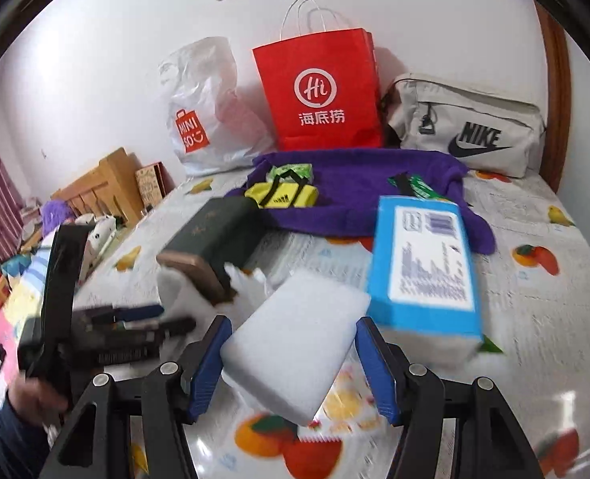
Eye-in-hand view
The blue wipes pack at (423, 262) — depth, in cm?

about 17.1 cm

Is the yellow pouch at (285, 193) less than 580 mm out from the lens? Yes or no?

yes

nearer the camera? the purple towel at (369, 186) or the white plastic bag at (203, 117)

the purple towel

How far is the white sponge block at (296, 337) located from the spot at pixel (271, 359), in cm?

about 1.7 cm

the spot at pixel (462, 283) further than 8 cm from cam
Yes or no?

yes

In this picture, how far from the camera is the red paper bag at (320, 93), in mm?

about 424 mm

